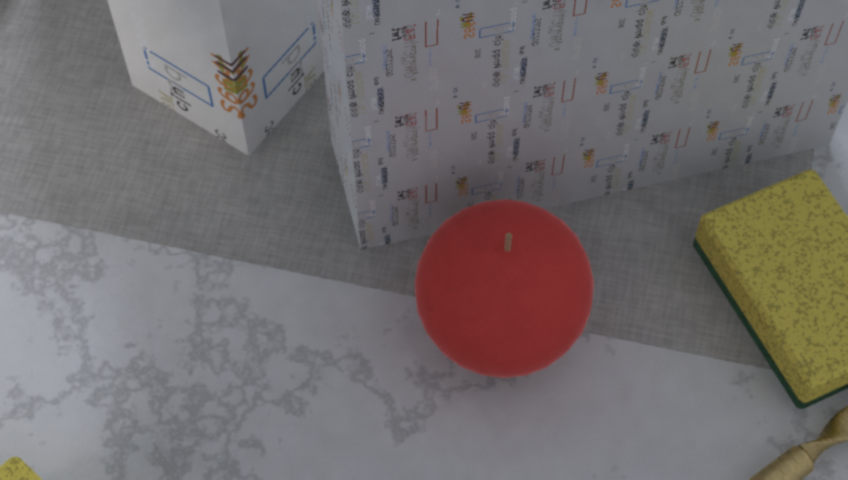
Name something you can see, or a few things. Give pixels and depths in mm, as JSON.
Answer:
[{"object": "sponge", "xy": [786, 280], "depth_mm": 632}]

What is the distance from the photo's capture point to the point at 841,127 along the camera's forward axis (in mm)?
699

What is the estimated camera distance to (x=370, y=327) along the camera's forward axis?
2.133ft

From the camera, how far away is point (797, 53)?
617mm

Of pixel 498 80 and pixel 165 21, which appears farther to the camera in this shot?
pixel 165 21

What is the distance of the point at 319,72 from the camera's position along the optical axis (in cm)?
70.9

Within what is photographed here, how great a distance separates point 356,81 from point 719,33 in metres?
0.144

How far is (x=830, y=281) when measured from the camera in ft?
2.071

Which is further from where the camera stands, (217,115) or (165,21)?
(217,115)

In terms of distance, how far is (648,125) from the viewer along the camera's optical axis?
2.089 ft

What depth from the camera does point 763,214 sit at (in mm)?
647

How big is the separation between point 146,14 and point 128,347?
0.460 feet

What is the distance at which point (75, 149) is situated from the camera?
27.29 inches

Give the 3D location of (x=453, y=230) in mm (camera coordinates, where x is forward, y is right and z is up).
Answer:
(604, 12, 4)

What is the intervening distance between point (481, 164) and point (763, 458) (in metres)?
0.166

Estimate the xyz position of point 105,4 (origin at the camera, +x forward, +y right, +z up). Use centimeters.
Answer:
(73.3, -15.3, 11.3)

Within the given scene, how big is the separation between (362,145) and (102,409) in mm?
157

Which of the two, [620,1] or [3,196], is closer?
[620,1]
